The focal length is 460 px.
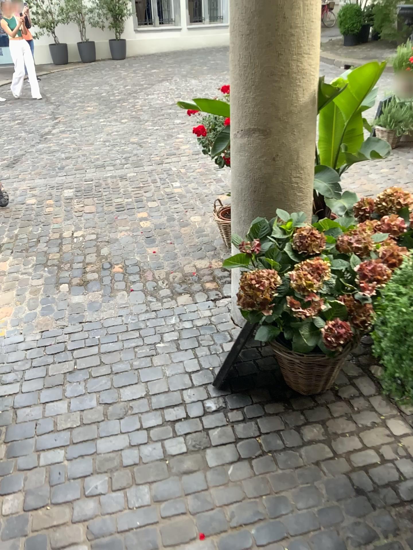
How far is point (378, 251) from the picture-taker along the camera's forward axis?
1765 millimetres

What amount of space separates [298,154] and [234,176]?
0.99 ft

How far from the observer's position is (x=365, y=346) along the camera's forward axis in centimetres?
195

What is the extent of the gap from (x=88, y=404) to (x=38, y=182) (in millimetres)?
3455

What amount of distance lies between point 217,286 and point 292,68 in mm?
1437

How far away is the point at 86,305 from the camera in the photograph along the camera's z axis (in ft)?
9.03

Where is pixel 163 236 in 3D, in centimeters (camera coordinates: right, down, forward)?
(-32, -25, 352)

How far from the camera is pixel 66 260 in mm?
3285

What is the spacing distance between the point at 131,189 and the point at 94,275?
1645 mm

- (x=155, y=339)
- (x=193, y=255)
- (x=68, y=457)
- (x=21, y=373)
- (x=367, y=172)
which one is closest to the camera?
(x=68, y=457)

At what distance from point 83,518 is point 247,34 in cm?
184

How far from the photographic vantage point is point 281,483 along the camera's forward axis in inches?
63.7

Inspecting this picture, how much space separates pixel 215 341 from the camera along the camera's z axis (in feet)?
7.76

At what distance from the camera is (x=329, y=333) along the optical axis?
154 cm

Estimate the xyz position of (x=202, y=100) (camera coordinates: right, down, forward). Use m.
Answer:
(-0.02, -0.88, 2.39)

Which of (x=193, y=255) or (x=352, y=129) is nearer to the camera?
(x=352, y=129)

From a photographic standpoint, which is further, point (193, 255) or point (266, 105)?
point (193, 255)

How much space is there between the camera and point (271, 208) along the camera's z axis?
205 cm

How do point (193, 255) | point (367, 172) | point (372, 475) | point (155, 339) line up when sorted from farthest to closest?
point (367, 172)
point (193, 255)
point (155, 339)
point (372, 475)

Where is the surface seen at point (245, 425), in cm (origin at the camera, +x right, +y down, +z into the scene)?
(16, 64, 185)

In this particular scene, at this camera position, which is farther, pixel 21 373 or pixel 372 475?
pixel 21 373

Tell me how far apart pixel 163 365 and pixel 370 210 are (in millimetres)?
1215

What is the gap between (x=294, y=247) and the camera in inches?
65.5
